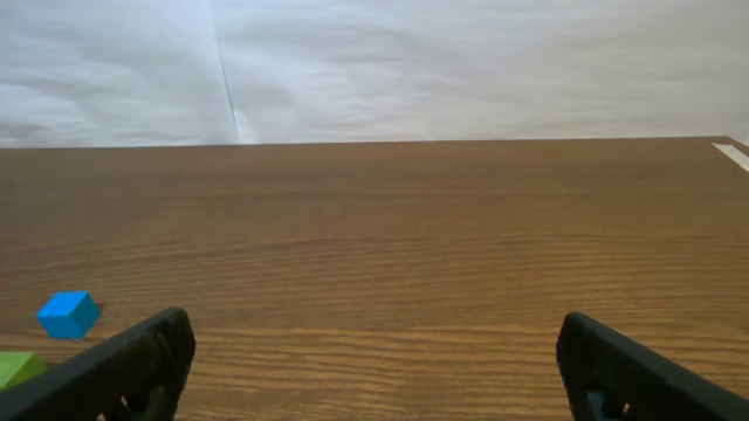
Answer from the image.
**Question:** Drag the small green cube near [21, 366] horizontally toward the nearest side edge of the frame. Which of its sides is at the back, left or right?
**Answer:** right

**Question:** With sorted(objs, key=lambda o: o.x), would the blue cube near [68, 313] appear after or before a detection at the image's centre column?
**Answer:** before

